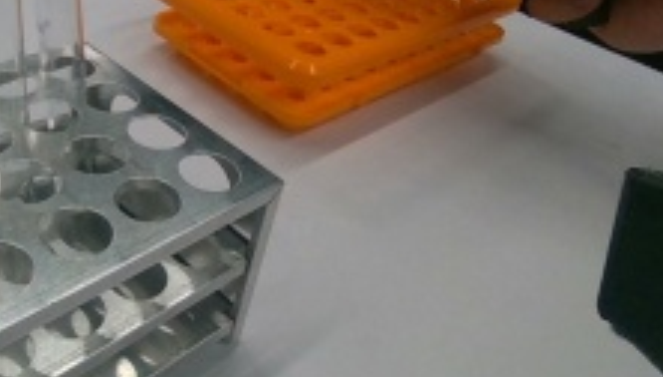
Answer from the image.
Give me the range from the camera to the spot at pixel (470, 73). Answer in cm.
That's 47.2 cm.
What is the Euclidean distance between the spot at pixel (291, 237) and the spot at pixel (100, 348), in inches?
Around 5.2 in, point to point.
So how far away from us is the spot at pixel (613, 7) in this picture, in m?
It's roughly 0.379 m from the lens.
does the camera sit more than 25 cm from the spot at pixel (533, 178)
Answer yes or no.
Yes
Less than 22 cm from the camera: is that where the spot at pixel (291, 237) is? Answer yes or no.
No
